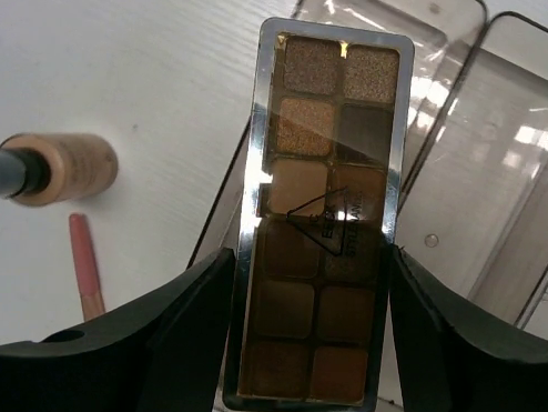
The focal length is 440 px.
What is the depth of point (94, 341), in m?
0.07
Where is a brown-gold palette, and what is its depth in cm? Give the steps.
Location: (332, 87)
Endpoints: (242, 212), (393, 228)
Span in the image = √((393 - 242)² + (228 - 212)²) = 152 px
Real span ≈ 5.0 cm
Depth = focal length × real span / span in the image = 440 × 5.0 / 152 = 14.5 cm
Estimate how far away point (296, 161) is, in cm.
14.2
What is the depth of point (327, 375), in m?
0.14
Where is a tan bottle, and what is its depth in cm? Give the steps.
Location: (38, 170)
Endpoints: (46, 133), (46, 203)
Span in the image = 203 - 133 = 70 px
Real span ≈ 3.4 cm
Depth = focal length × real span / span in the image = 440 × 3.4 / 70 = 21.4 cm
